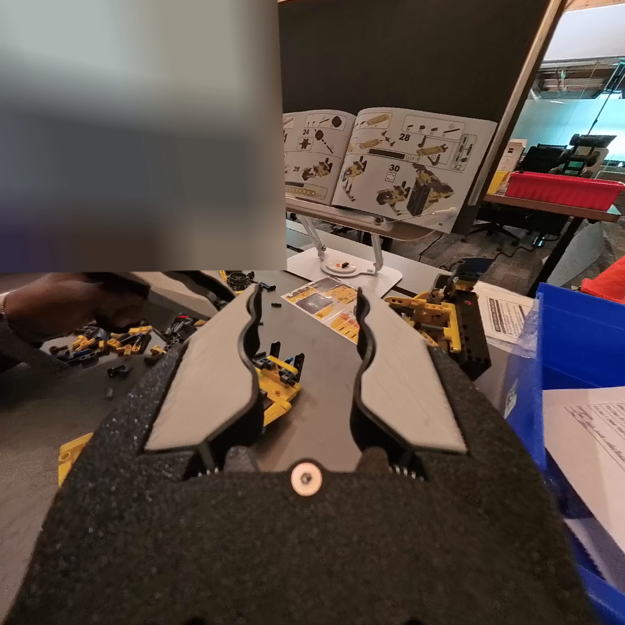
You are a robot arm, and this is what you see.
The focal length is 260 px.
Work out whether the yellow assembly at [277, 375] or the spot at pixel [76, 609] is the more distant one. The yellow assembly at [277, 375]
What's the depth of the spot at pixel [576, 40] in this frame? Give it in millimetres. Approx. 3975 millimetres
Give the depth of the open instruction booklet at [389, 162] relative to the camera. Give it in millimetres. Approx. 344 millimetres
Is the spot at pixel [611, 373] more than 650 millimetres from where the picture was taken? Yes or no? No
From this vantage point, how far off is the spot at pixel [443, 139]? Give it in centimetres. Approx. 32.0 centimetres
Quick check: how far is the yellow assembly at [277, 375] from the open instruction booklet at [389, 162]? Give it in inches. Approx. 12.0 inches
